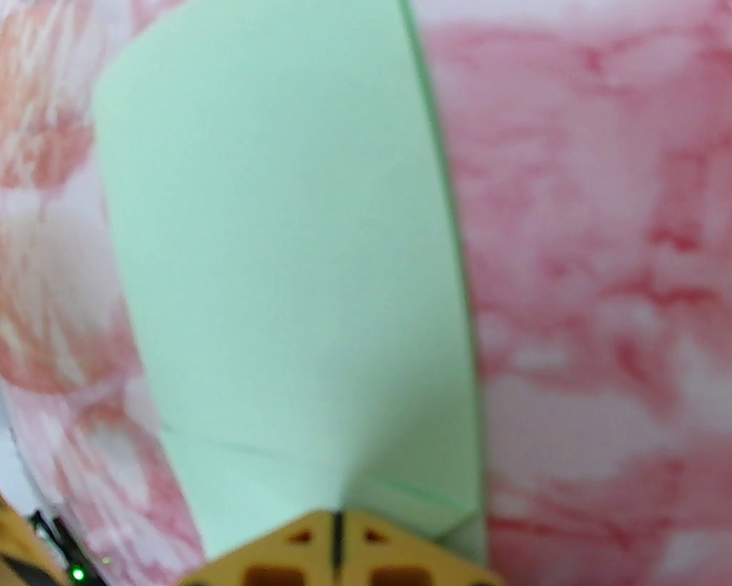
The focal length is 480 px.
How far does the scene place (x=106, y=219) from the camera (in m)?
0.14

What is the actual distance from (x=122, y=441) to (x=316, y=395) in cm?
12.7

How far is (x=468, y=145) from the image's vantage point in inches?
2.50

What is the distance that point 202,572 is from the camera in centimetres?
6.2

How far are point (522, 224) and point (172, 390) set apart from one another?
0.11 metres

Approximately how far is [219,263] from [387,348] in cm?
4.5

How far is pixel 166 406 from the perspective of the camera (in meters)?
0.13

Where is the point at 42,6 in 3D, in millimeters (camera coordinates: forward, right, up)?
(178, -178, 163)

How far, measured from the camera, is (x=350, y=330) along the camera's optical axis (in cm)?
8.2

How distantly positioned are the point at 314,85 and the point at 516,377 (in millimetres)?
58

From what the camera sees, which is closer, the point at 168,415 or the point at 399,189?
the point at 399,189

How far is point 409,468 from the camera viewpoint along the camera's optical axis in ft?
0.26

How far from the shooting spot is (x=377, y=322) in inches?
3.08

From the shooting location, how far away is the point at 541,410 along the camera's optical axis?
0.209 feet

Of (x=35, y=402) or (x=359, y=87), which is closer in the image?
(x=359, y=87)

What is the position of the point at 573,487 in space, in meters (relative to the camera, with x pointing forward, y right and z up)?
(0.062, 0.031, -0.029)

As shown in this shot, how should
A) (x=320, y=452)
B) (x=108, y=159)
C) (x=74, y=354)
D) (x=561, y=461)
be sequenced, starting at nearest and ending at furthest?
(x=561, y=461), (x=320, y=452), (x=108, y=159), (x=74, y=354)

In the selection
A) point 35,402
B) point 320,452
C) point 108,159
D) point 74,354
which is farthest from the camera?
point 35,402

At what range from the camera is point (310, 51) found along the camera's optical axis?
76 millimetres

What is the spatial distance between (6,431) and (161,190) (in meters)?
0.67

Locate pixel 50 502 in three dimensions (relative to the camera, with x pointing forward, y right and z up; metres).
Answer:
(0.397, -0.345, -0.229)

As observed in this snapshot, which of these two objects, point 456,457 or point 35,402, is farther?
point 35,402
